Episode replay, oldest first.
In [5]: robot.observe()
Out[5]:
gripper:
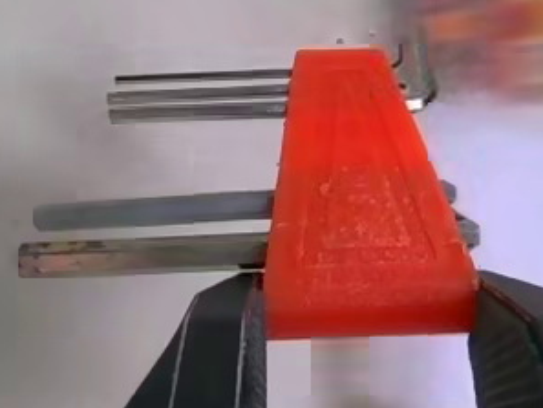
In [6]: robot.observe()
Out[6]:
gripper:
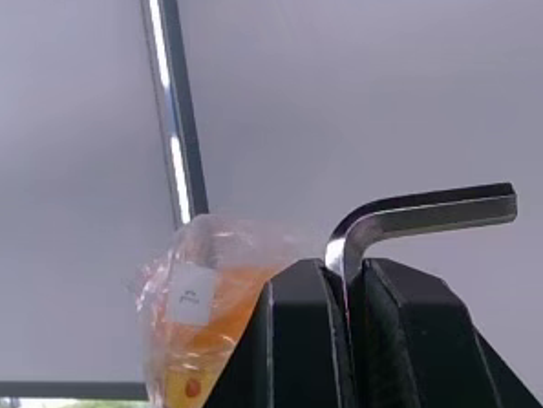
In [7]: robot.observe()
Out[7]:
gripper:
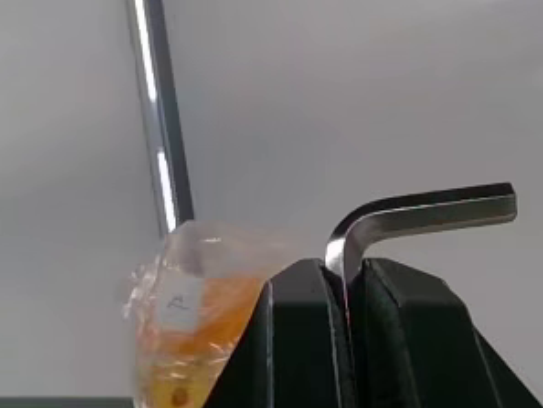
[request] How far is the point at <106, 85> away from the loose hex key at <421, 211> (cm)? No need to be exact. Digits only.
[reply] 78
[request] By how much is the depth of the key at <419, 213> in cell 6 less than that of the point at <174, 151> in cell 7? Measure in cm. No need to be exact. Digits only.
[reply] 71
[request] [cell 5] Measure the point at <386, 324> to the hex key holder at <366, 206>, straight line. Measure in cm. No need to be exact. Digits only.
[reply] 2
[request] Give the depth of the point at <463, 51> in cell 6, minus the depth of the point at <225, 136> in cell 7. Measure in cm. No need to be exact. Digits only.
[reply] -12
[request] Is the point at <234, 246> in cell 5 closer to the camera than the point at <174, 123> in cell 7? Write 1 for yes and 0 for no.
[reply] 1
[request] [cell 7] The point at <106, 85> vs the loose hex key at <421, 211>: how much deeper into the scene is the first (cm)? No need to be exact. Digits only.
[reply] 74
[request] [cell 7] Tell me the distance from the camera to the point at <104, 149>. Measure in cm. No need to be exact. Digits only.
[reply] 85
